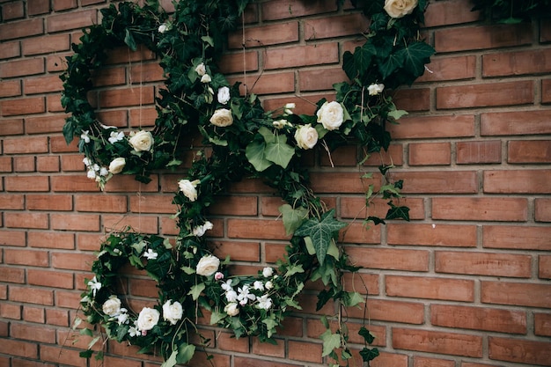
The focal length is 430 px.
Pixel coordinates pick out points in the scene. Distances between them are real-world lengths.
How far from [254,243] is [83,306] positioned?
82 centimetres

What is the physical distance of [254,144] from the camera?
153cm

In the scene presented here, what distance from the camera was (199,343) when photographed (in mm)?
1768

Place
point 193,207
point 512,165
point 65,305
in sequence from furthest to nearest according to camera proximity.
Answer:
point 65,305 → point 193,207 → point 512,165

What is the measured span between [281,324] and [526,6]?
1.34 meters

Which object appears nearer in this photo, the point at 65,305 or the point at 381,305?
the point at 381,305

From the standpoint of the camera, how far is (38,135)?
2.00 m

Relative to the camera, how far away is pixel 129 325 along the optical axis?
1775mm

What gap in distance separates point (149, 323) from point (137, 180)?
0.58 meters

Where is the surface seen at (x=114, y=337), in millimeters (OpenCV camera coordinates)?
(-664, 636, 1774)

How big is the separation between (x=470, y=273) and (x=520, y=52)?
73 cm

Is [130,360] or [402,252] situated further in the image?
[130,360]

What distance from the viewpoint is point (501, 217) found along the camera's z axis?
1401 mm

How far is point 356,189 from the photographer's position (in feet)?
5.09

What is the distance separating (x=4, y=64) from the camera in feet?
6.77

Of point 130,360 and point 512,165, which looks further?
point 130,360

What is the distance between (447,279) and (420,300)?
0.40 feet

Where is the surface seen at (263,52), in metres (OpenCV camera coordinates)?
(-0.05, -0.50, 1.65)

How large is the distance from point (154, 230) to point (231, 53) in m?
0.80

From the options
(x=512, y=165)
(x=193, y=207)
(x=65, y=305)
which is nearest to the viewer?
(x=512, y=165)

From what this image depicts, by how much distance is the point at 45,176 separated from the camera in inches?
78.5

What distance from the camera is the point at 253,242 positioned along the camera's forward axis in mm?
1684

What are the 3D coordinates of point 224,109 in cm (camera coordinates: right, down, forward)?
(-18, -26, 152)
